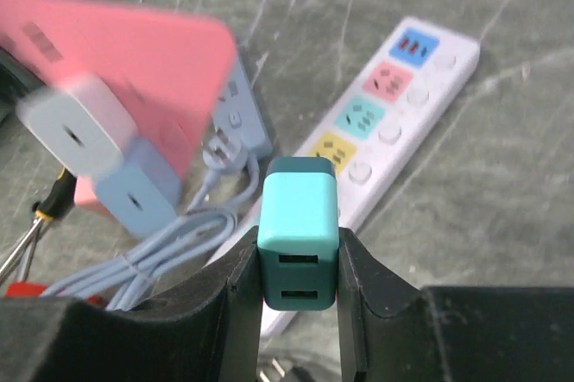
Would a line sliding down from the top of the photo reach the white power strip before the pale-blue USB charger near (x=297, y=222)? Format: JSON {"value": "yes"}
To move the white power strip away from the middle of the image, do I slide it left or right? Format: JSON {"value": "right"}
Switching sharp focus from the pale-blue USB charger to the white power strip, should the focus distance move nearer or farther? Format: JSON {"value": "farther"}
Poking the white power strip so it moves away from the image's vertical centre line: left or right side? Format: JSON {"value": "left"}
